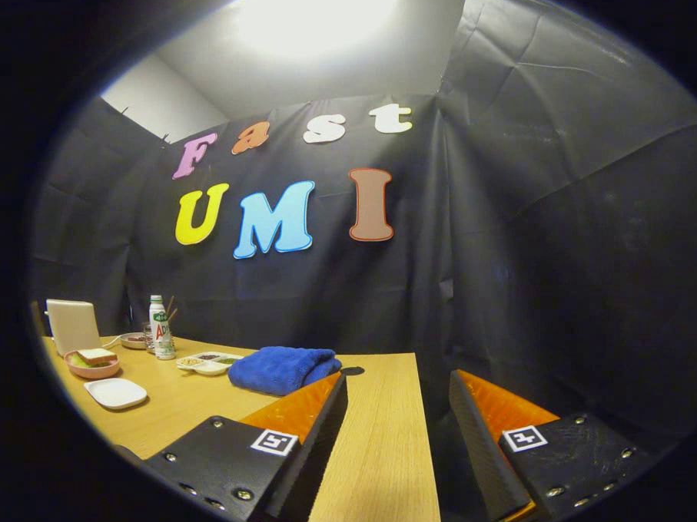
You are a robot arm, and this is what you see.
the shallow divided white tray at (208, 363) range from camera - 49.5 centimeters.
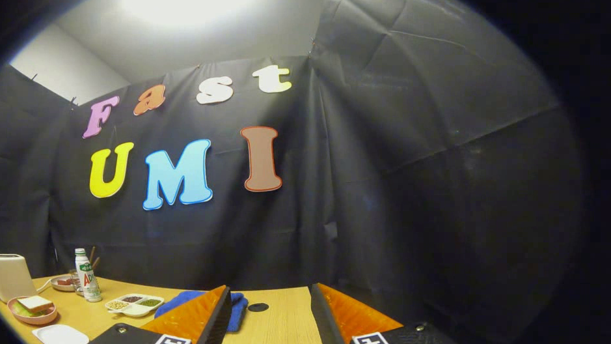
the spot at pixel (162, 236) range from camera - 68.5 centimeters.
